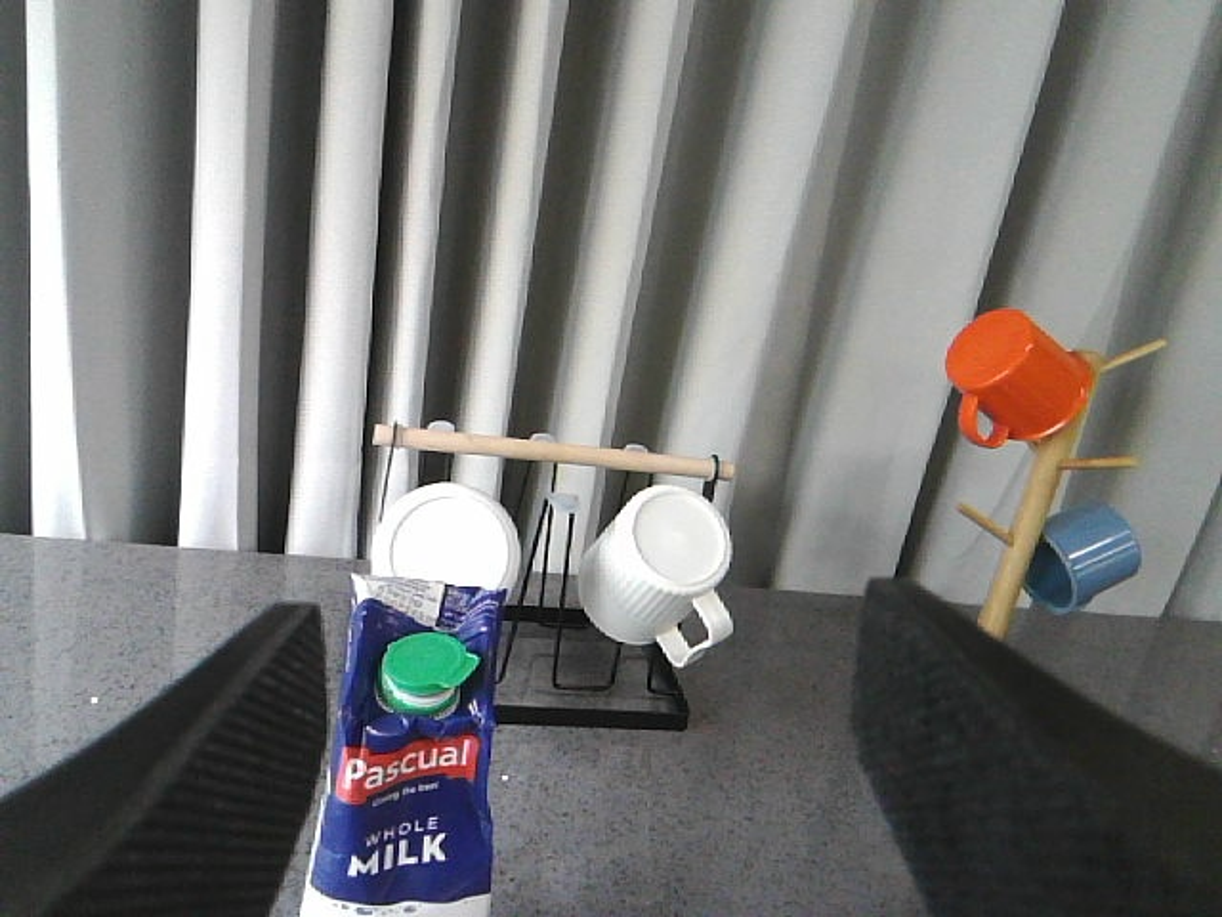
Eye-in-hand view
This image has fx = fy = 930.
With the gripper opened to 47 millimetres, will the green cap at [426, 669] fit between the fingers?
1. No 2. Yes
2. Yes
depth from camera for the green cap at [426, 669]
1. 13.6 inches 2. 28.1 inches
1. 13.6 inches
